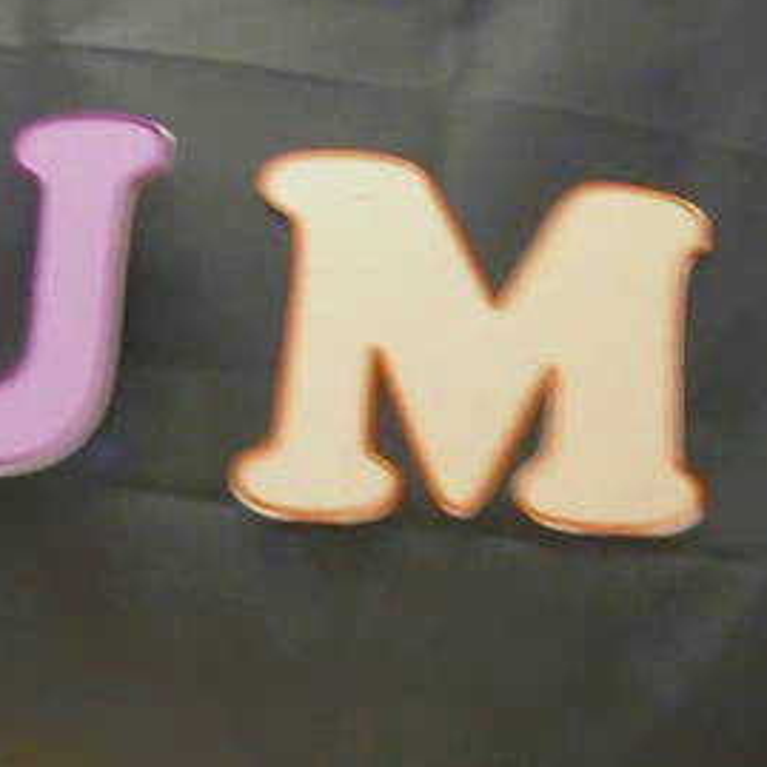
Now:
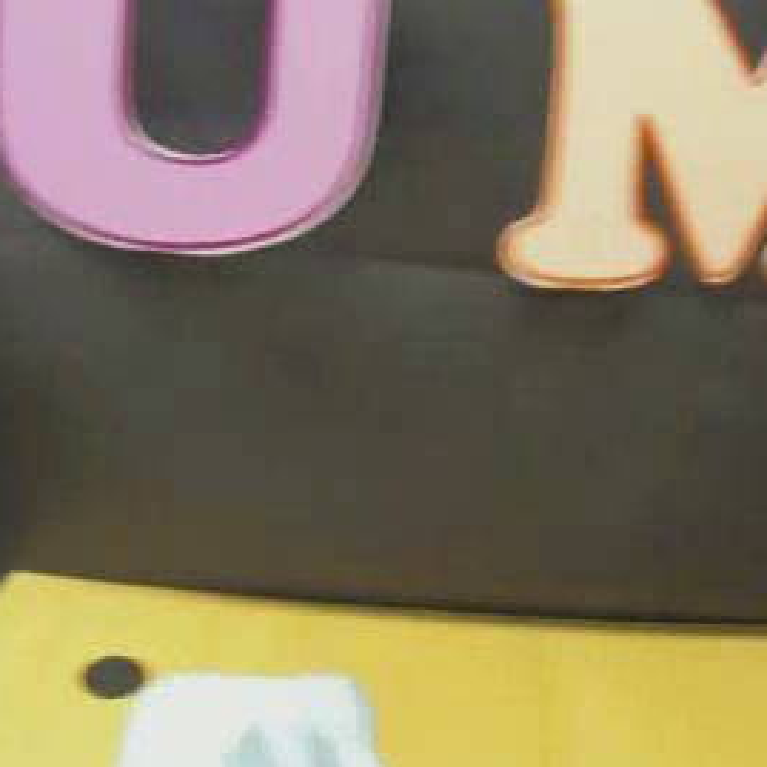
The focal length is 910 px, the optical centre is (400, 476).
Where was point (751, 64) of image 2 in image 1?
[494, 287]
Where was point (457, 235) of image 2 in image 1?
[201, 463]
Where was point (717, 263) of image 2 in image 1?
[457, 495]
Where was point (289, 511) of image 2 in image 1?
[60, 721]
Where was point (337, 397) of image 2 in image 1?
[99, 614]
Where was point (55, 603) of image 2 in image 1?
out of view
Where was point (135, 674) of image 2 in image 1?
out of view
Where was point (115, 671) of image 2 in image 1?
out of view
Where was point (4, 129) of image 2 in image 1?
out of view
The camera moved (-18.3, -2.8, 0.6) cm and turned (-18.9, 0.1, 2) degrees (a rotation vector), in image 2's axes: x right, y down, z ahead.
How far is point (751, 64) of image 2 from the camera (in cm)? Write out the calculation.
In image 1: (494, 287)
Lens distortion: too large to triangulate
Depth by eye ≈ 53.0 cm
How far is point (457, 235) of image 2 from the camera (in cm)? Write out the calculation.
In image 1: (201, 463)
Lens distortion: too large to triangulate
Depth by eye ≈ 59.7 cm
